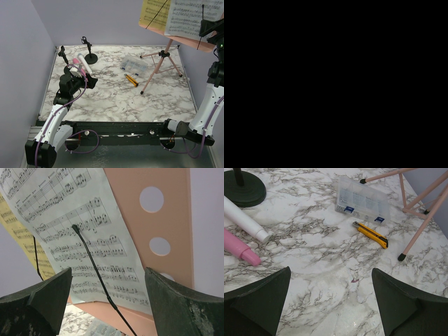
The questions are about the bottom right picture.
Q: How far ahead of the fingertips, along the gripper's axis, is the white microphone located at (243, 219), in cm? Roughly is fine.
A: 18
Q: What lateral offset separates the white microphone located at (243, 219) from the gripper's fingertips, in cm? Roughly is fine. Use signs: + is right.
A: -21
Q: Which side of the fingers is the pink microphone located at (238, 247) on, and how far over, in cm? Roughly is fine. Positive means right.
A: -20
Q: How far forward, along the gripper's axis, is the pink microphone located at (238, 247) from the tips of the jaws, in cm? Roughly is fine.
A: 11
